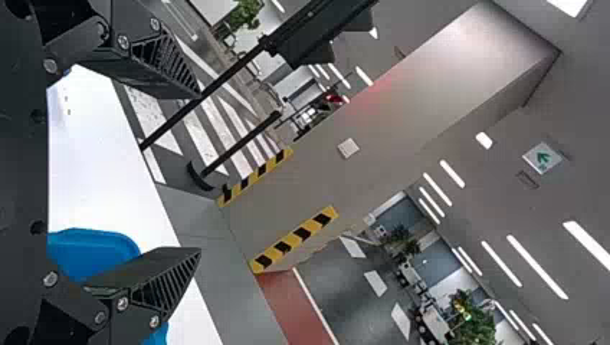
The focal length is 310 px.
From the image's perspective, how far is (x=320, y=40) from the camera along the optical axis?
79.57 inches

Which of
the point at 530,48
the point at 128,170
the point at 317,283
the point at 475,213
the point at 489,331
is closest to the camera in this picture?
the point at 128,170

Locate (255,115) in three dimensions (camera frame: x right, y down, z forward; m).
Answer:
(-1.320, -1.343, 7.578)

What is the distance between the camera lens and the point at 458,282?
1205.8 centimetres

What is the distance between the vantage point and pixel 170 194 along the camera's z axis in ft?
7.072

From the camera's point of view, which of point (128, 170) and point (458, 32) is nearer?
point (128, 170)

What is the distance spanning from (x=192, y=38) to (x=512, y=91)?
21.503 feet

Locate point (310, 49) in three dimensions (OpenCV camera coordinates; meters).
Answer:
(0.001, -0.793, 2.033)

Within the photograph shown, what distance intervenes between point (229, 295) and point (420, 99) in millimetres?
1913

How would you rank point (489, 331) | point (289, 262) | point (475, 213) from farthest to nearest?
point (489, 331)
point (475, 213)
point (289, 262)

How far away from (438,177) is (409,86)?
5.621 metres

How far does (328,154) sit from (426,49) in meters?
1.122

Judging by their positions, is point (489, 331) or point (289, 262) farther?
point (489, 331)

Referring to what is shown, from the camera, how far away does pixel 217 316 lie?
1742 millimetres

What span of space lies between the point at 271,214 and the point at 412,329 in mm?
6354

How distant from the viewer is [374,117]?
2.419 metres

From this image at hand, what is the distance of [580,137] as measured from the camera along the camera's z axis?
8.146ft

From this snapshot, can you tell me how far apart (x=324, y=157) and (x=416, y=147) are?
69.1cm

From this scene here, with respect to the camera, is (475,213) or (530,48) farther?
(475,213)

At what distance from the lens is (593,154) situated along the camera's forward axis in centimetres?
247.9

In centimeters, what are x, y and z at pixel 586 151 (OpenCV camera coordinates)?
(225.3, -15.8, 252.7)

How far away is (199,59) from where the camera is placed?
596.3cm

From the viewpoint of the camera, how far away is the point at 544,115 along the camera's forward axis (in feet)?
8.771
